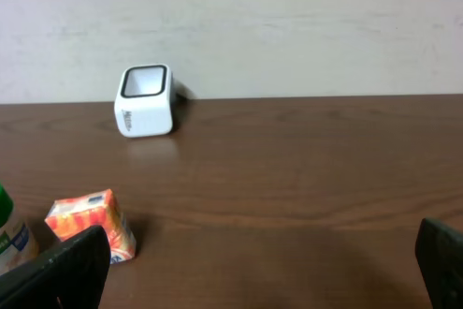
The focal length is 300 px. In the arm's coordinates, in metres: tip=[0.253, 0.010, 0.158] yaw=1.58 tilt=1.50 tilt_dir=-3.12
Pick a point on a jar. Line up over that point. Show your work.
Jar: at (0, 246)
Spot straight below the gripper: below the picture
Gap right in the picture ≈ -0.233 m
Gap up in the picture ≈ 0.115 m
Picture right, in the arm's axes = (cos(yaw), sin(yaw)) = (cos(1.58), sin(1.58)) = (-0.009, 1.000)
Picture up, in the arm's axes = (-sin(yaw), cos(yaw)) = (-1.000, -0.009)
Move = gap right * picture right + gap up * picture up = -0.233 * (-0.009, 1.000) + 0.115 * (-1.000, -0.009) = (-0.113, -0.234) m
New position = tip + move = (0.253, 0.010) + (-0.113, -0.234) = (0.140, -0.224) m
Length of the move = sqrt((-0.113)^2 + (-0.234)^2) = 0.260 m
Already lined up (within 0.02 m)? 0.260 >= 0.02, so no
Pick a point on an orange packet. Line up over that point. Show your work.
Orange packet: at (77, 213)
Spot straight below the gripper: below the picture
Gap right in the picture ≈ -0.160 m
Gap up in the picture ≈ 0.124 m
Picture right, in the arm's axes = (cos(yaw), sin(yaw)) = (cos(1.58), sin(1.58)) = (-0.009, 1.000)
Picture up, in the arm's axes = (-sin(yaw), cos(yaw)) = (-1.000, -0.009)
Move = gap right * picture right + gap up * picture up = -0.160 * (-0.009, 1.000) + 0.124 * (-1.000, -0.009) = (-0.123, -0.161) m
New position = tip + move = (0.253, 0.010) + (-0.123, -0.161) = (0.130, -0.151) m
Length of the move = sqrt((-0.123)^2 + (-0.161)^2) = 0.203 m
Already lined up (within 0.02 m)? 0.203 >= 0.02, so no
